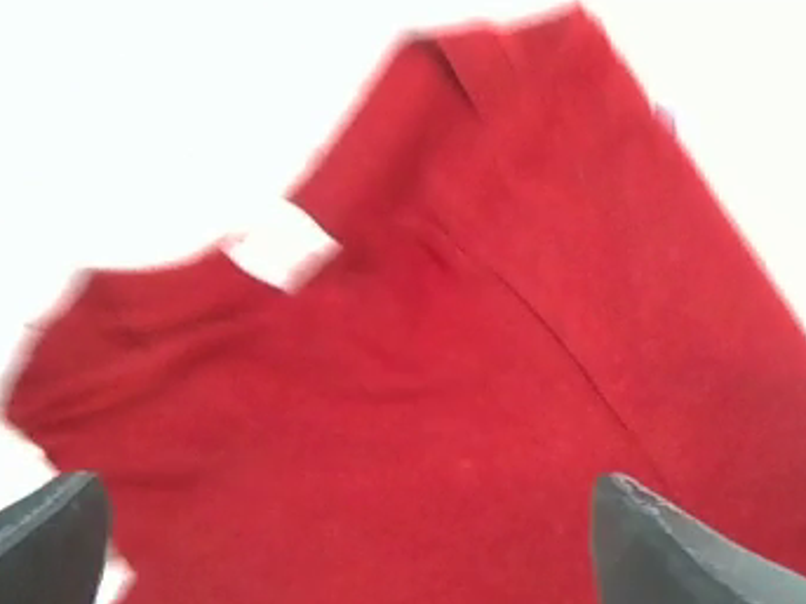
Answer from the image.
Q1. Quick sanity check: is the red t-shirt located at <405, 478> closer than 30 cm to the end effector tips? Write 1 for yes and 0 for no.
A1. 1

